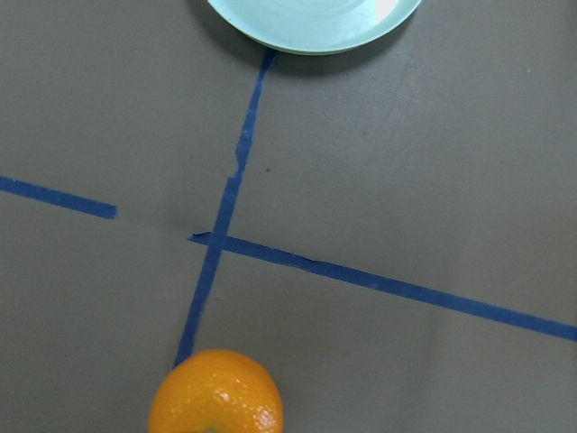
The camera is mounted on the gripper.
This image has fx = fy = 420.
For this image, determine the depth of pixel (77,165). In m, please.
0.292
Find the depth of pixel (88,350). In m, please.
0.275
How far would I have to move to get from pixel (256,297) to pixel (297,86) in a straight line, in m?
0.154
From this vantage point, how far off is pixel (256,297), in m?
0.282
does pixel (226,331) sit further than 0.1 m away from the lens
True or false?
true
What's the camera's distance to pixel (402,222), in m?
0.292
